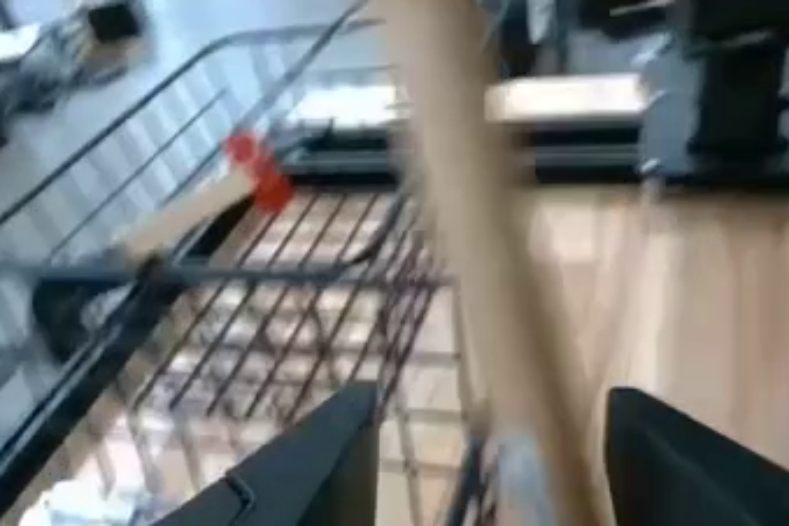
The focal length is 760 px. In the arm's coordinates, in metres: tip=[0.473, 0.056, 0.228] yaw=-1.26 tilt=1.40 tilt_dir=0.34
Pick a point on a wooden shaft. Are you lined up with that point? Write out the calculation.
Wooden shaft: at (471, 247)
Where the gripper would land if it went straight down: (498, 433)
Gap right in the image ~ 0.000 m
Gap up in the image ~ -0.009 m, ignoring height (the point only appears above the landing spot because of the viewpoint)
Image right, in the arm's axes = (cos(yaw), sin(yaw)) = (cos(-1.26), sin(-1.26)) = (0.306, -0.952)
Image up, in the arm's axes = (-sin(yaw), cos(yaw)) = (0.952, 0.306)
Move = gap right * image right + gap up * image up = 0.000 * (0.306, -0.952) + (-0.009) * (0.952, 0.306) = (-0.009, -0.003) m
Goal = tip + move = (0.473, 0.056) + (-0.009, -0.003) = (0.464, 0.053) m
Distance to move = sqrt((-0.009)**2 + (-0.003)**2) = 0.009 m
Lined up (within 0.02 m)? 0.009 < 0.02, so yes
